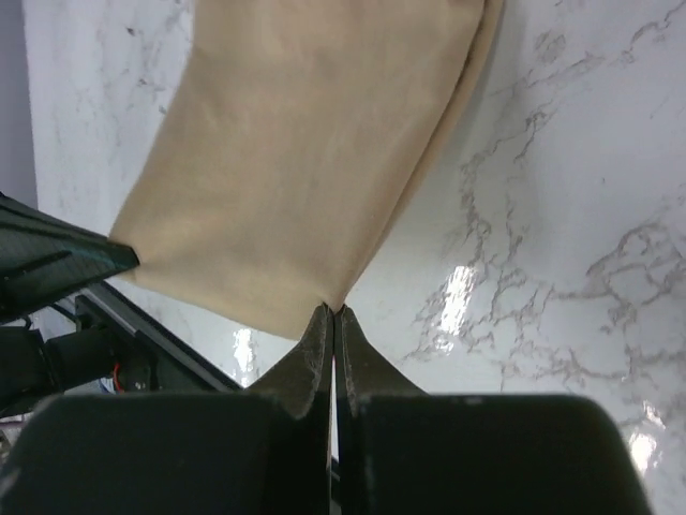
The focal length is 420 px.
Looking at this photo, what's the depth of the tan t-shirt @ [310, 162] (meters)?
0.241 meters
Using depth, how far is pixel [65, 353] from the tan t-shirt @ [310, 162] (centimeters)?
39.4 centimeters
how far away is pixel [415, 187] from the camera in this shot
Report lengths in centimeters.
21.4 centimeters
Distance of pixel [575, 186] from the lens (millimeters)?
184 millimeters
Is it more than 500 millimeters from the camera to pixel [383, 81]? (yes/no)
No
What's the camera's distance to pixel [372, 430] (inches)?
1.3 inches
